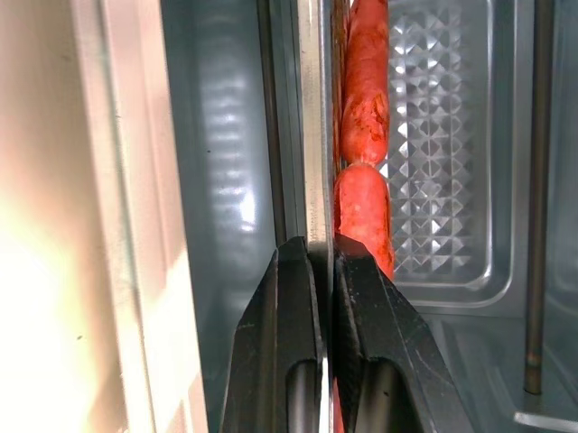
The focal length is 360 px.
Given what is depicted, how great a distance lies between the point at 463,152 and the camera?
0.24 m

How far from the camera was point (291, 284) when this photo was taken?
0.07 m

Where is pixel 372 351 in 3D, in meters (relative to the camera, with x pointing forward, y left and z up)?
(0.058, -0.014, -0.022)

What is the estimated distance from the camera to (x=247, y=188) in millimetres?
248

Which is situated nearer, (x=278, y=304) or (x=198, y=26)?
(x=278, y=304)

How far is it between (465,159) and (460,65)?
0.06 meters

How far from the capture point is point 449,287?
257 mm

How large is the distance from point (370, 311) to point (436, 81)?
8.52 inches

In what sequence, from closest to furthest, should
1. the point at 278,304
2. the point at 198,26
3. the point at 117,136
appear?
the point at 278,304
the point at 117,136
the point at 198,26

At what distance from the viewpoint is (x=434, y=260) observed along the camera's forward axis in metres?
0.26

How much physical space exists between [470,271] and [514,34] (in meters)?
0.16

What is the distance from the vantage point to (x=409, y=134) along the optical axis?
0.797 feet

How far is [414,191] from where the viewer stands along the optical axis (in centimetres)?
25.0

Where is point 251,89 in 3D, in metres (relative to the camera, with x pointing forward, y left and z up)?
(0.243, 0.022, 0.086)

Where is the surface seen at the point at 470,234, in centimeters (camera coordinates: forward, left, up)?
(24.8, -13.0, -1.3)

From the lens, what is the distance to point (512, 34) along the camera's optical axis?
0.714 feet

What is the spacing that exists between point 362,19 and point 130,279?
0.12m

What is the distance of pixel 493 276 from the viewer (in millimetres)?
247

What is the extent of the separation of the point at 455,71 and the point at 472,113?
2.9 centimetres

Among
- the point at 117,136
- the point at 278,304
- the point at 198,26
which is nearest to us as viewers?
the point at 278,304

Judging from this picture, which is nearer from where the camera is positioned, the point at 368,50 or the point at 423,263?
the point at 368,50

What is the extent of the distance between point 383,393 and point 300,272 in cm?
2.6

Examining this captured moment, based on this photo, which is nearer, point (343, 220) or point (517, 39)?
point (343, 220)
